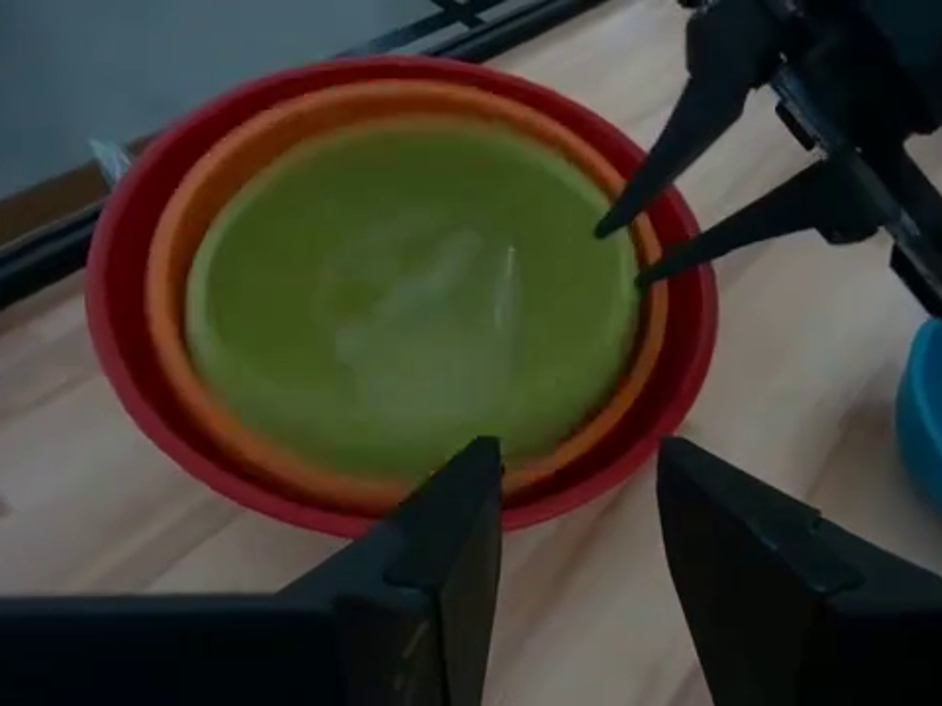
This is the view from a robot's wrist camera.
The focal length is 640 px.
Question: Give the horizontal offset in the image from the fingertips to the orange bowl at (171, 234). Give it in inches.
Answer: 6.2 inches to the left to line up with the orange bowl at (171, 234).

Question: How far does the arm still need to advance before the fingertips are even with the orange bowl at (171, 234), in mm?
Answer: Around 164 millimetres to go.

